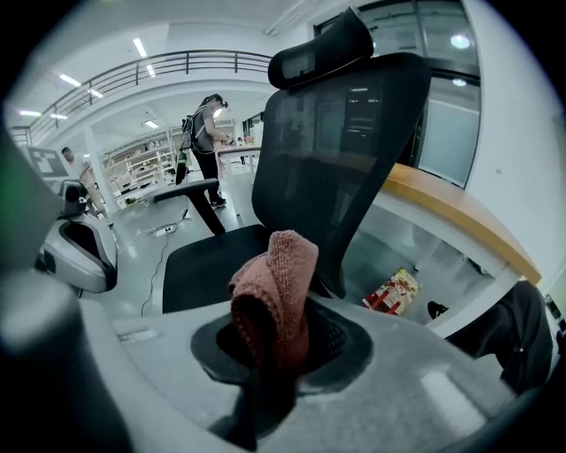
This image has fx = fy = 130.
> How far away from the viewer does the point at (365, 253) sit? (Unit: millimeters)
I'd say 1053 mm.
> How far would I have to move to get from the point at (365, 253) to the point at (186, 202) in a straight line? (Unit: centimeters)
Just about 273 cm.
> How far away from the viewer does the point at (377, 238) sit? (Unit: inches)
48 in from the camera.
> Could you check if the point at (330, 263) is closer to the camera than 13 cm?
No
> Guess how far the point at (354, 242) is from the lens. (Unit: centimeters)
The camera is 116 cm from the point at (354, 242).
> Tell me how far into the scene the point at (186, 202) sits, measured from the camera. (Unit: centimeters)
Somewhere near 206 cm.
